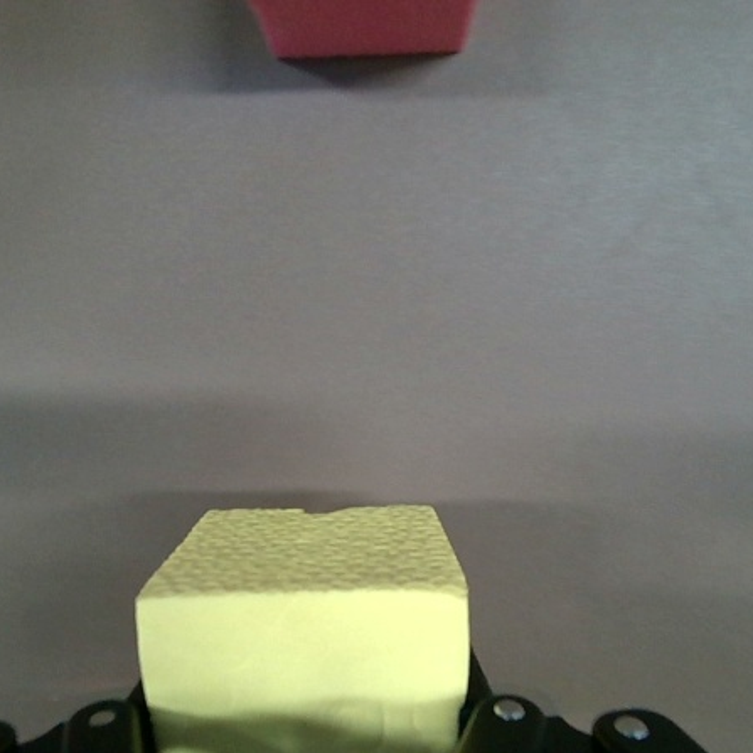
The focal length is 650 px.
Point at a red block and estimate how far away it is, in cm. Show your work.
Location: (361, 26)
Opposite edges: (261, 30), (467, 30)
Span in pixels = 467 - 261 = 206 px
Real span ≈ 5.9 cm
Distance = focal length * real span / span in pixels = 650 * 5.9 / 206 = 18.6 cm
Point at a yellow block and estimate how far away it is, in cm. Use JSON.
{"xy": [307, 651], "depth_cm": 11.2}
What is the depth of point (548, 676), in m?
0.24
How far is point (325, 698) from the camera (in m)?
0.11
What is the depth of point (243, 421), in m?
0.23
